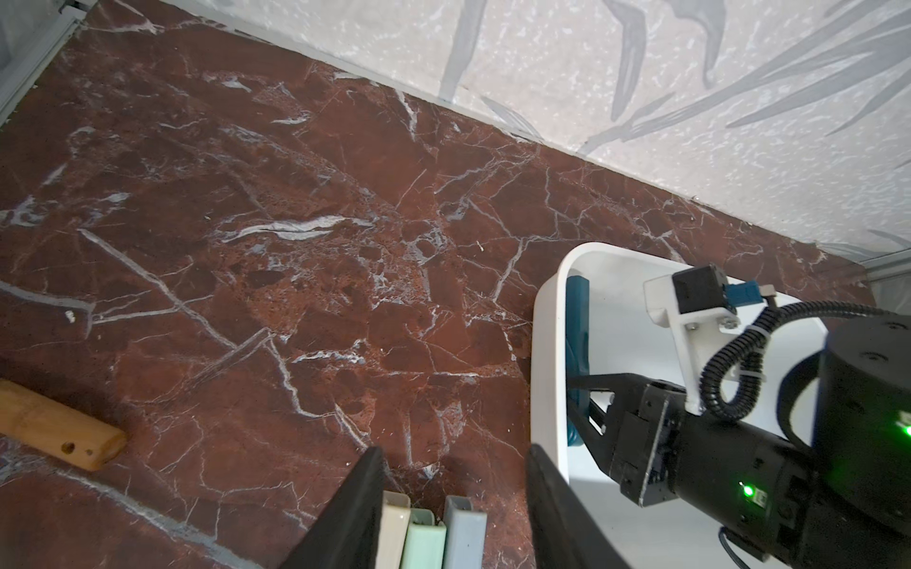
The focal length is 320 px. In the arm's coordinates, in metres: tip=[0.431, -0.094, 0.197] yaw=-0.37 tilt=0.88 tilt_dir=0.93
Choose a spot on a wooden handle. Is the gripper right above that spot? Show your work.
Wooden handle: at (93, 437)
Going straight down, the gripper lands at: (383, 432)
Gap right in the image ~ -0.175 m
Gap up in the image ~ 0.002 m
Image right, in the arm's axes = (cos(yaw), sin(yaw)) = (cos(-0.37), sin(-0.37)) = (0.932, -0.362)
Image up, in the arm's axes = (-sin(yaw), cos(yaw)) = (0.362, 0.932)
Move = gap right * image right + gap up * image up = -0.175 * (0.932, -0.362) + 0.002 * (0.362, 0.932) = (-0.162, 0.065) m
Goal = tip + move = (0.431, -0.094) + (-0.162, 0.065) = (0.269, -0.029) m
Distance to move = sqrt((-0.162)**2 + 0.065**2) = 0.175 m
Lined up (within 0.02 m)? 0.175 >= 0.02, so no
